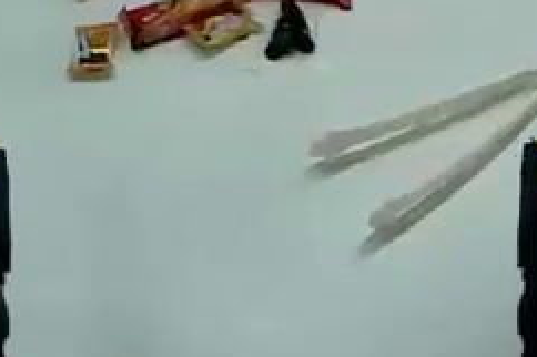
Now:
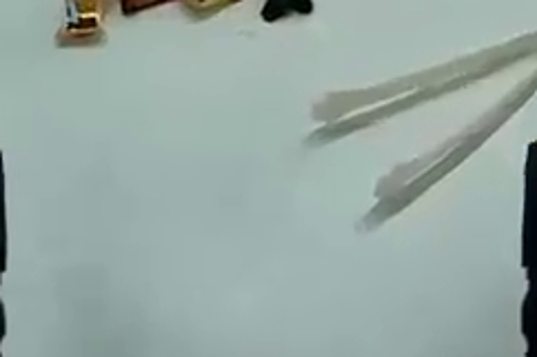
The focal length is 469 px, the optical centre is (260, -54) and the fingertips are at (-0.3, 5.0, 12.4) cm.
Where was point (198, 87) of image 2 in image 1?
[204, 122]
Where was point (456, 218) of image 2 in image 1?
[447, 246]
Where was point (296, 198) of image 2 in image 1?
[294, 228]
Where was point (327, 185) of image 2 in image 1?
[325, 216]
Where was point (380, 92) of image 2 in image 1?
[378, 129]
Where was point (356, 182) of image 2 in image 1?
[352, 214]
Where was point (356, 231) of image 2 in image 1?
[352, 258]
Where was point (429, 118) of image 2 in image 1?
[423, 153]
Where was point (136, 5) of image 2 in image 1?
[145, 41]
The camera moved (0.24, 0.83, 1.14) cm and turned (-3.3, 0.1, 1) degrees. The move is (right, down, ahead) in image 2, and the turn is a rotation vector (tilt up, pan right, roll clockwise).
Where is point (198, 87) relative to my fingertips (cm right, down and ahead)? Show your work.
Same point in image 1: (204, 122)
Lens distortion: small
Without the rotation = (204, 122) rotated by (3.3, -0.1, -1) degrees = (207, 93)
Disparity in x = 207 - 198 = 9 px, too small to triangulate
Depth by eye: about 20.9 cm
Right of the camera: about -2.8 cm
Down from the camera: about 6.5 cm
From the fingertips = (right, down, depth) - fingertips = (-2.8, 6.5, 20.9) - (-0.3, 5.0, 12.4) = (-2.5, 1.5, 8.5) cm
Would the fingertips close on that exact spot? no
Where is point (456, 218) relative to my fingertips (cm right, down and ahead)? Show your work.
Same point in image 1: (447, 246)
Lens distortion: too large to triangulate
Depth by eye: about 14.1 cm
Right of the camera: about 7.3 cm
Down from the camera: about 10.1 cm
From the fingertips = (right, down, depth) - fingertips = (7.3, 10.1, 14.1) - (-0.3, 5.0, 12.4) = (7.6, 5.1, 1.7) cm
Would the fingertips close on that exact spot? no
